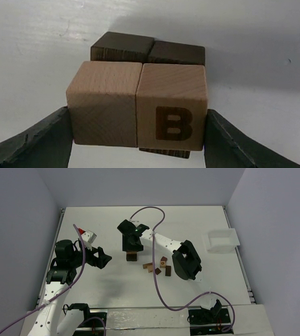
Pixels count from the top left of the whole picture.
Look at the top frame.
<question>whats the distance to the plain light tan block near column 104, row 103 from the gripper fingers
In mm, please.</question>
<answer>approx. 19 mm</answer>
